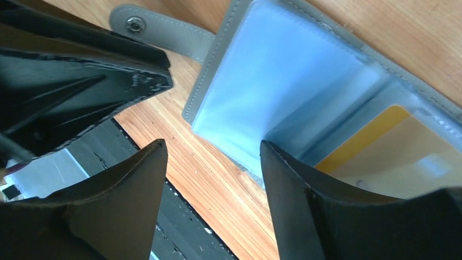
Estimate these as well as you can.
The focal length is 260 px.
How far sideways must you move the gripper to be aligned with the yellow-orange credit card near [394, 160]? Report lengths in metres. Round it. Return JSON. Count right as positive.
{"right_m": 0.08}
